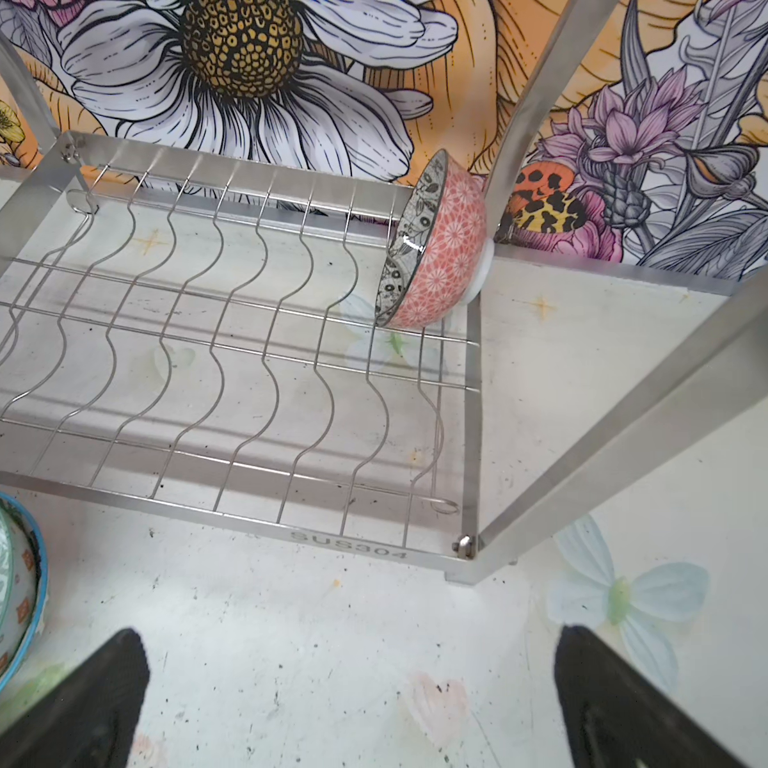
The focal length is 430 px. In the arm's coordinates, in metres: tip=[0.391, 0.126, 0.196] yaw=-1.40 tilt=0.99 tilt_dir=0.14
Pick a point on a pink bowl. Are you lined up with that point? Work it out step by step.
Pink bowl: at (447, 267)
Where the gripper would land, going straight down: (334, 664)
Error right in the image: about 0.067 m
Error up in the image: about 0.199 m
Image right, in the arm's axes = (cos(yaw), sin(yaw)) = (cos(-1.40), sin(-1.40)) = (0.170, -0.985)
Image up, in the arm's axes = (-sin(yaw), cos(yaw)) = (0.985, 0.170)
Move = error right * image right + error up * image up = 0.067 * (0.170, -0.985) + 0.199 * (0.985, 0.170) = (0.207, -0.032) m
Goal = tip + move = (0.391, 0.126) + (0.207, -0.032) = (0.598, 0.094) m
Length of the move = sqrt(0.207^2 + (-0.032)^2) = 0.209 m
Lined up (within 0.02 m)? 0.209 >= 0.02, so no
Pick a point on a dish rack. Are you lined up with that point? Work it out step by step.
Dish rack: at (186, 379)
Where the gripper would land, going straight down: (334, 664)
Error right in the image: about -0.120 m
Error up in the image: about 0.187 m
Image right, in the arm's axes = (cos(yaw), sin(yaw)) = (cos(-1.40), sin(-1.40)) = (0.170, -0.985)
Image up, in the arm's axes = (-sin(yaw), cos(yaw)) = (0.985, 0.170)
Move = error right * image right + error up * image up = -0.120 * (0.170, -0.985) + 0.187 * (0.985, 0.170) = (0.164, 0.150) m
Goal = tip + move = (0.391, 0.126) + (0.164, 0.150) = (0.555, 0.276) m
Length of the move = sqrt(0.164^2 + 0.150^2) = 0.222 m
Lined up (within 0.02 m)? 0.222 >= 0.02, so no
